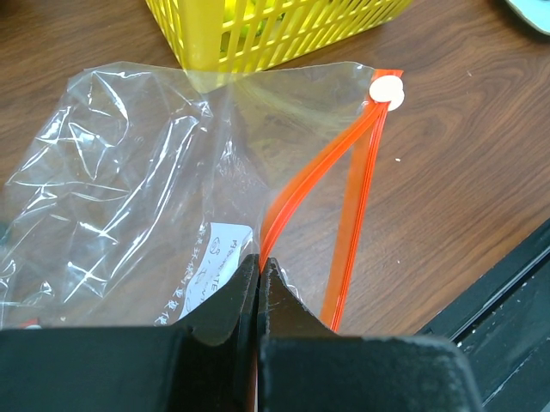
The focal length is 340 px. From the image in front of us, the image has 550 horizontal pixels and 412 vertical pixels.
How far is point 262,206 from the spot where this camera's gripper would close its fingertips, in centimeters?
18.0

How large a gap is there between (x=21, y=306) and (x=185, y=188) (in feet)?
0.514

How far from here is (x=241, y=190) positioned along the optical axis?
12.72 inches

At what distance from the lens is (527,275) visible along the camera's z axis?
38.8 centimetres

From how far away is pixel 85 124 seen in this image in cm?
29.0

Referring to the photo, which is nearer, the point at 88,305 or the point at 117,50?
the point at 88,305

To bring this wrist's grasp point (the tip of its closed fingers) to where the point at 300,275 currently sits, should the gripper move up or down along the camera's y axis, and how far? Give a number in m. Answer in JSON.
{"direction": "down", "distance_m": 0.039}

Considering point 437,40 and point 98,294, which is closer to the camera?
point 98,294

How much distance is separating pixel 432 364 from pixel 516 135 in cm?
49.0

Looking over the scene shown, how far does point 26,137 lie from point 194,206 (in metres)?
0.150

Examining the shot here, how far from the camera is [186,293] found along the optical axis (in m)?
0.292

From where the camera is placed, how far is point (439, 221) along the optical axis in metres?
0.368

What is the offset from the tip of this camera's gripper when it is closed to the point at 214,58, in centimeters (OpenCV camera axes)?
(-4.2, -13.8, 10.3)

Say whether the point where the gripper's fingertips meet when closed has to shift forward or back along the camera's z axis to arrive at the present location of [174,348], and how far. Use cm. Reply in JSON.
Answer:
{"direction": "back", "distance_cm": 11.4}

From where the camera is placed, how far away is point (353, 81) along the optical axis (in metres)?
0.368

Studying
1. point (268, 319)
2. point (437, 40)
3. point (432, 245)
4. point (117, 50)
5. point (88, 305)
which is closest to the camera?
point (268, 319)

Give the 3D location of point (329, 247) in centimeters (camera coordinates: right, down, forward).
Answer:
(4.8, 3.8, 33.0)

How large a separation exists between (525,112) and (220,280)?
436mm

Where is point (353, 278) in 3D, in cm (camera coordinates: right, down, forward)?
(7.2, 6.9, 33.2)

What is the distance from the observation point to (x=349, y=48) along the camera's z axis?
0.375 m

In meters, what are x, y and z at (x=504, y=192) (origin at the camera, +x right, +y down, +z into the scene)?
(0.269, -0.019, 0.398)

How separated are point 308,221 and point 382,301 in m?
0.112

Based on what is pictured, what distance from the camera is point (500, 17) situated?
0.444 metres

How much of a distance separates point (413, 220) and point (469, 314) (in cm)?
12.0

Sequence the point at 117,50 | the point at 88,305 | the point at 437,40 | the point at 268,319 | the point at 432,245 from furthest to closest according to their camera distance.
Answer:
the point at 437,40
the point at 432,245
the point at 117,50
the point at 88,305
the point at 268,319

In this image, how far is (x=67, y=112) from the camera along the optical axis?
289mm

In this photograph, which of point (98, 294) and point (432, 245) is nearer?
point (98, 294)
